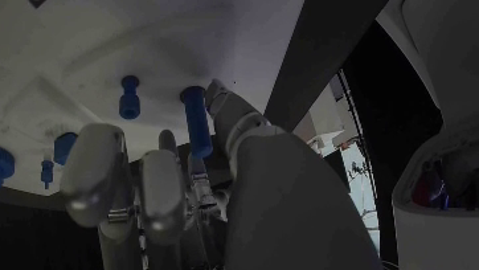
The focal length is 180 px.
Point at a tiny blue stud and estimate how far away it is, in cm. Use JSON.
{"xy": [129, 103], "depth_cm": 9.4}
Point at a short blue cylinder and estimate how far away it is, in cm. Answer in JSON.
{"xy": [192, 98], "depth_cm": 12.8}
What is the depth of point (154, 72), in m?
0.105
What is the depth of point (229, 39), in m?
0.104
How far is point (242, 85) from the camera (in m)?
0.164
